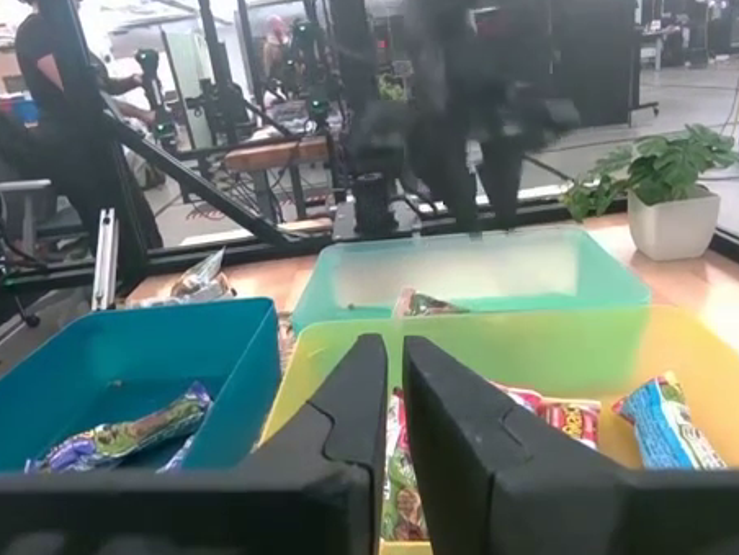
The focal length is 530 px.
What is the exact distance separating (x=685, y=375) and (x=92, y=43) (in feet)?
2.49

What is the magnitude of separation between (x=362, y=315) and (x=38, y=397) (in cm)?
29.1

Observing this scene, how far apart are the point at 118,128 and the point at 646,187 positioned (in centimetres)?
64.6

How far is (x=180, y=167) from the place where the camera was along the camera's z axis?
73.2 cm

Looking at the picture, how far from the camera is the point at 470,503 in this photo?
2.68 inches

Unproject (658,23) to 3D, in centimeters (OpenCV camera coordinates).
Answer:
(215.3, -189.2, 399.6)

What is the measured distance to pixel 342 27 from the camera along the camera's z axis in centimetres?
65.4

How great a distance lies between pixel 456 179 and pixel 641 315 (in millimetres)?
160

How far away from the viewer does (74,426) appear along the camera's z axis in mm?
414

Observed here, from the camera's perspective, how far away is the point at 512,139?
42.2cm

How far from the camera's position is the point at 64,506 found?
0.109 feet

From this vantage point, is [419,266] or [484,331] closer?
[484,331]

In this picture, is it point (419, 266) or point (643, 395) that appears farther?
point (419, 266)

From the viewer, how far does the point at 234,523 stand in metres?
0.03

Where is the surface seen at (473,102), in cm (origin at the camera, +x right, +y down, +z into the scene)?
(8.1, -13.7, 41.8)

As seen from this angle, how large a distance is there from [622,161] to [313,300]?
35.8cm

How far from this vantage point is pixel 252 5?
1743 mm

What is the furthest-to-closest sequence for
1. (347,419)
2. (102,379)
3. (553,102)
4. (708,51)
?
(708,51)
(102,379)
(553,102)
(347,419)

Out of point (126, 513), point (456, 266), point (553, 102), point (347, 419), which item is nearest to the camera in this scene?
point (126, 513)

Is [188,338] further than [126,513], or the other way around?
[188,338]

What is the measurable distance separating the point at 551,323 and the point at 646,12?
4.60m

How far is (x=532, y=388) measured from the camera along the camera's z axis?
371 mm

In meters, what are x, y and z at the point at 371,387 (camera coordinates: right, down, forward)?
(0.000, 0.016, 0.079)
